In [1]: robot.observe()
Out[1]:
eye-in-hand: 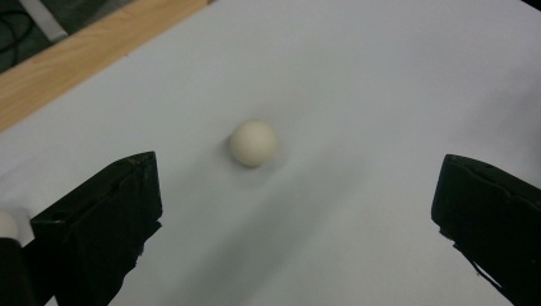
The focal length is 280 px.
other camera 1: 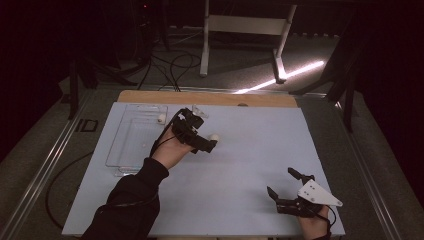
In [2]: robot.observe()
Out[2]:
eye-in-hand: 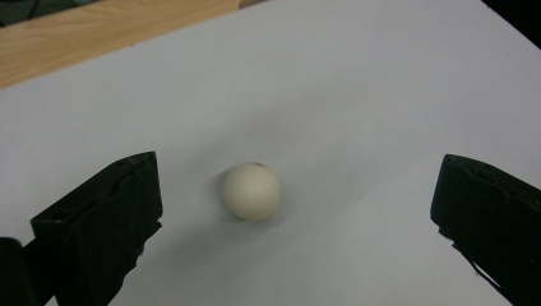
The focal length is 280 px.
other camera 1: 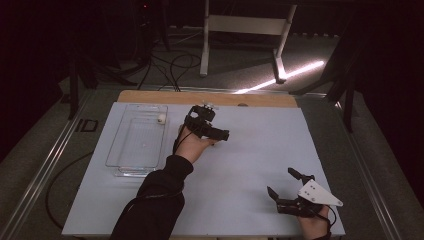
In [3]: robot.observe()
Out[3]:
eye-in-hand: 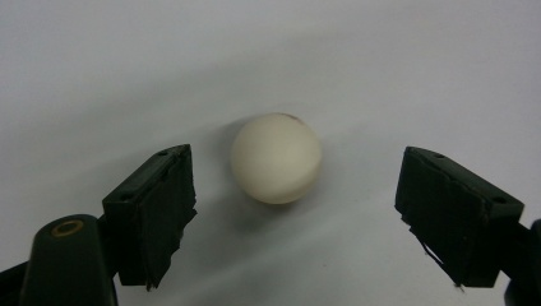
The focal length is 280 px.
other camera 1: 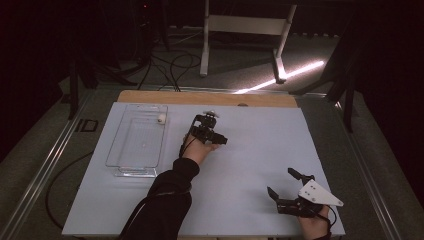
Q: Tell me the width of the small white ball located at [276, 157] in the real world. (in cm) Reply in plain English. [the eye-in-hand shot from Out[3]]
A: Measured across, the small white ball located at [276, 157] comes to 3.7 cm.
